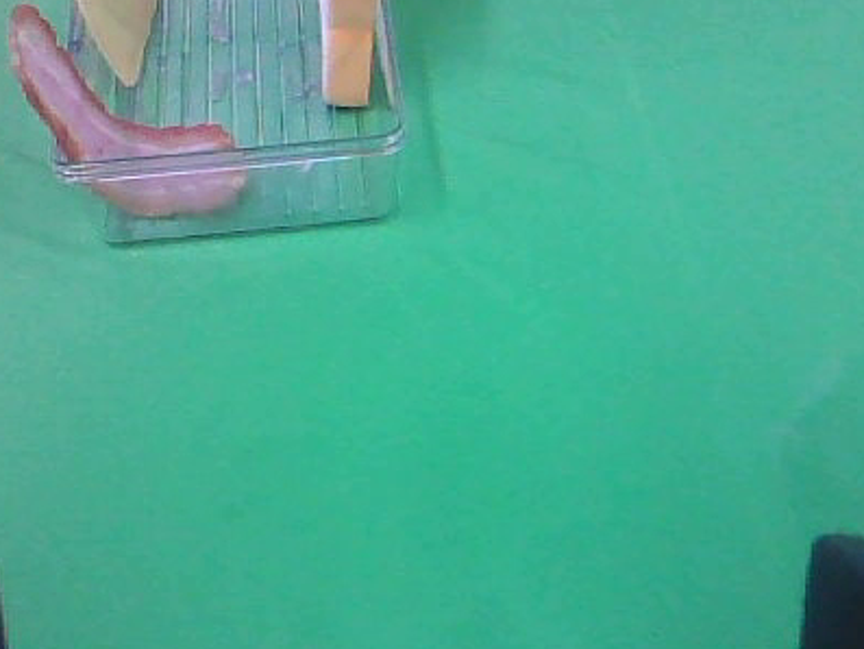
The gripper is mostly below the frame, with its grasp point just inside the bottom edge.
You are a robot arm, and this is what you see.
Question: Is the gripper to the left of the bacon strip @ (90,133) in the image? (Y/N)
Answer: N

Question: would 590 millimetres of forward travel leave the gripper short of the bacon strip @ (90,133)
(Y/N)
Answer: N

